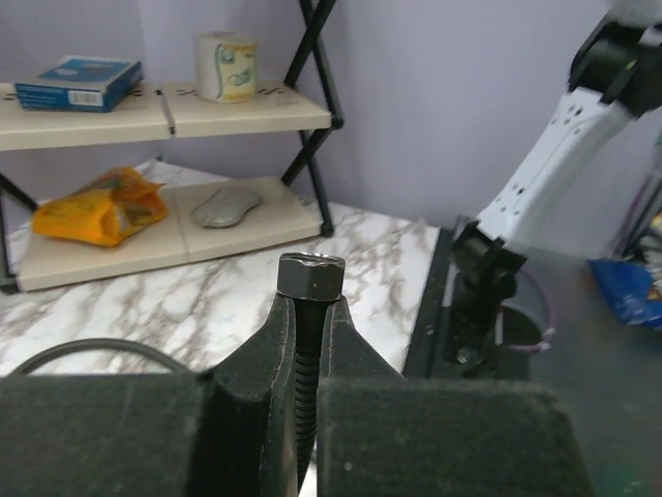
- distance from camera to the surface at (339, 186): 36.2 in.
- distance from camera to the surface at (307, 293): 5.2 in.
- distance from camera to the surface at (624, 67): 16.3 in.
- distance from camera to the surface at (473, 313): 22.5 in.
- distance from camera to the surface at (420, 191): 34.0 in.
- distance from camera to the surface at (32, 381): 1.3 in.
